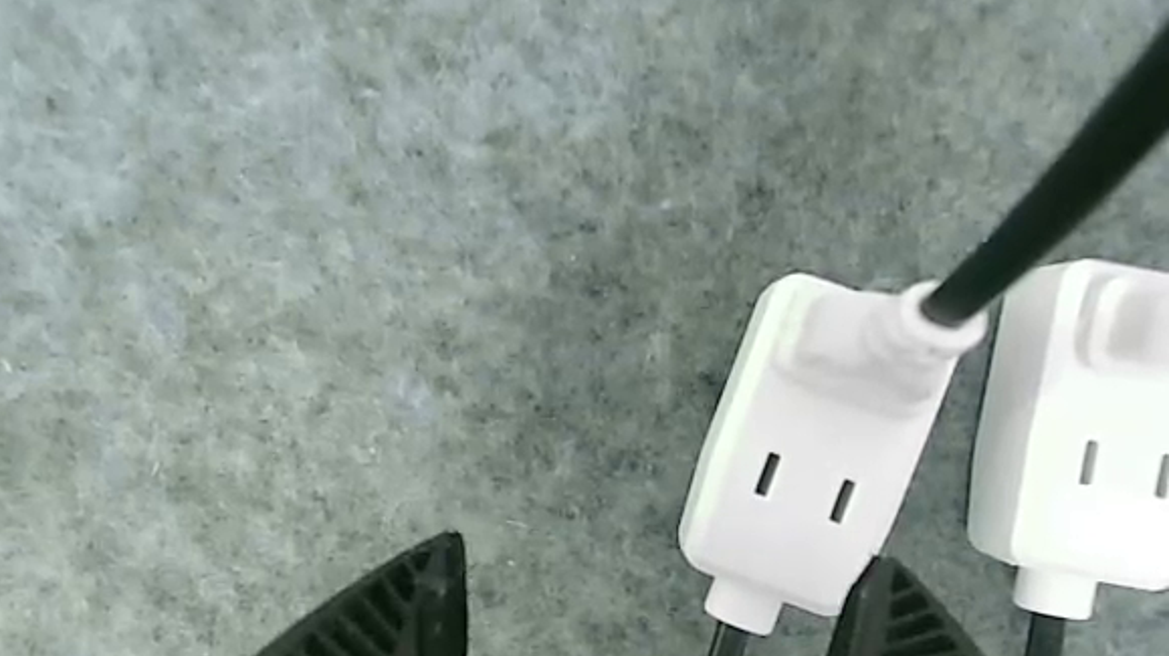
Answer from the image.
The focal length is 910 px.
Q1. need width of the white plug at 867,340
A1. 1.2 in.

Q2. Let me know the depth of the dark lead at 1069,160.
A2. 2.9 in.

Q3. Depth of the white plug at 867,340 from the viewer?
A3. 4.7 in.

